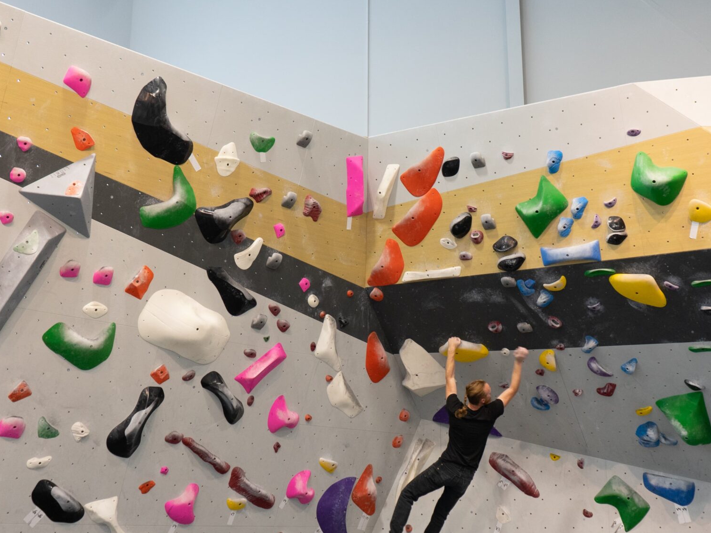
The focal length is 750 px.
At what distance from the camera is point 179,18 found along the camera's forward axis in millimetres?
8286

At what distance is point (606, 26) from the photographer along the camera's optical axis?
6758mm

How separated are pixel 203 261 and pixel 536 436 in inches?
98.0

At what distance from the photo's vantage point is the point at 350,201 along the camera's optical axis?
4774 mm

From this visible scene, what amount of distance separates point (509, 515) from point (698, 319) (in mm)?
1842

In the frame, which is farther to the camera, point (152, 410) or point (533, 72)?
point (533, 72)

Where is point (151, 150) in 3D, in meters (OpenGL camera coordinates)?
(-1.02, 0.58, -3.85)

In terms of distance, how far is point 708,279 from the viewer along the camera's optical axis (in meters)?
3.83

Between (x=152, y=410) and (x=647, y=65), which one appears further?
(x=647, y=65)

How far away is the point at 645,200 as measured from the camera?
3.91m

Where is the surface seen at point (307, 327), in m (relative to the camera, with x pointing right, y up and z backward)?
(-0.28, -0.36, -4.47)

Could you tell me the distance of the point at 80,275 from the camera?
3.59m

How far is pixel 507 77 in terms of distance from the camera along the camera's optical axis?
693 cm

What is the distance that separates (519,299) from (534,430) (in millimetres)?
1039

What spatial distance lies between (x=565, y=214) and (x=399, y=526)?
1.96 meters

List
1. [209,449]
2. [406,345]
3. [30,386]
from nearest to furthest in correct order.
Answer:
[30,386] → [209,449] → [406,345]

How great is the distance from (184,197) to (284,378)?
1177 millimetres

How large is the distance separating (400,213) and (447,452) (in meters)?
1.51

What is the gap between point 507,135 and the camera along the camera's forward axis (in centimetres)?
432

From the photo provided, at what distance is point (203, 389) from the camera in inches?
158

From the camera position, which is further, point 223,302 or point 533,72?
point 533,72

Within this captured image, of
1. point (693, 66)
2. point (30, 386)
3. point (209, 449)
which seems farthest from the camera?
point (693, 66)

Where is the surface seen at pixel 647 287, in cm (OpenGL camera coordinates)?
(156, -11, -397)
